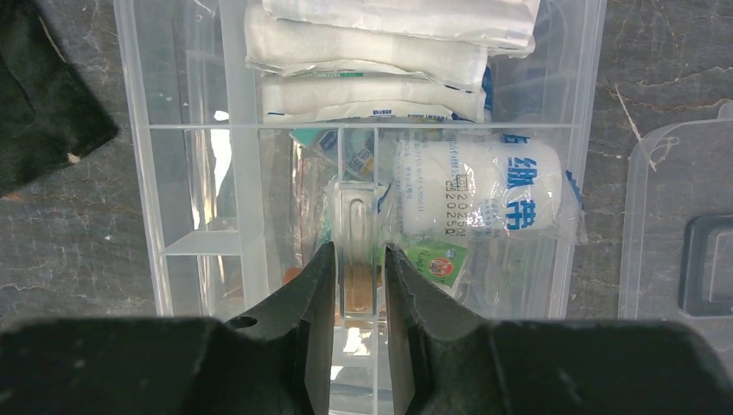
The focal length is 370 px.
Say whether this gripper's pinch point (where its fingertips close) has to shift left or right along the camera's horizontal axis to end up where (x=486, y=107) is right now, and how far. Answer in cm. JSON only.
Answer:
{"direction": "right", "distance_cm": 4.5}

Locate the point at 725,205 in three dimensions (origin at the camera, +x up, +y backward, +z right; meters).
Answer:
(0.002, -0.267, 0.260)

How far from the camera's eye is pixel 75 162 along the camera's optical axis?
0.303 metres

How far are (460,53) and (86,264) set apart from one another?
1.163 feet

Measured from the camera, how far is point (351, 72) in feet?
0.435

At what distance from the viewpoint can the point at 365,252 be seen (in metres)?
0.146

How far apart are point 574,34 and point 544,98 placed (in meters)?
0.042

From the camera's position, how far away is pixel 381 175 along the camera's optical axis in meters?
0.139

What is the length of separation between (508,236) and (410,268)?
0.143ft

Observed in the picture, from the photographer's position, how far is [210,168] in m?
0.268

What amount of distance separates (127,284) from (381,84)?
308 mm

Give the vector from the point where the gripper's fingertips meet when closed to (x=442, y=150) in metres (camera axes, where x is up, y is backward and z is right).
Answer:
(0.037, 0.022, 0.028)

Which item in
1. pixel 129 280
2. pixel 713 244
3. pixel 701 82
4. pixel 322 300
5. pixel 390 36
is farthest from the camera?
pixel 129 280

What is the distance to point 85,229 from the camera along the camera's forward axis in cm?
31.6

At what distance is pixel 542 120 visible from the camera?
246 millimetres

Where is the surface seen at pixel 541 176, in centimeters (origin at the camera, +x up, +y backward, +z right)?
(1.0, -12.2, 5.8)

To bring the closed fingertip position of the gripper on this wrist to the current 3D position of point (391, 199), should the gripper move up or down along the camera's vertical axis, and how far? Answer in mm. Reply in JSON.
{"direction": "up", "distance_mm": 20}

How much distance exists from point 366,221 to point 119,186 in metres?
0.260

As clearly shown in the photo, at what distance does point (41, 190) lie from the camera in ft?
1.022

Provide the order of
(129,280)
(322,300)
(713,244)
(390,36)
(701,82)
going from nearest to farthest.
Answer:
(322,300)
(390,36)
(701,82)
(713,244)
(129,280)

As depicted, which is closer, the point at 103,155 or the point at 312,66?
the point at 312,66

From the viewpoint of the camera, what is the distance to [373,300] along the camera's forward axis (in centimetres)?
15.3

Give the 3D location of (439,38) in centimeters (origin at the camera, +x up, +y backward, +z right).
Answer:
(5.7, -12.4, 2.5)

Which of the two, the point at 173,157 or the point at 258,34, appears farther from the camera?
the point at 173,157

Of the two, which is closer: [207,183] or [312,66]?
[312,66]

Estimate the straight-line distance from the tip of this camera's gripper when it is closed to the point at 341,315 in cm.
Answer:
3.1

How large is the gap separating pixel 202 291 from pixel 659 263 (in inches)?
13.85
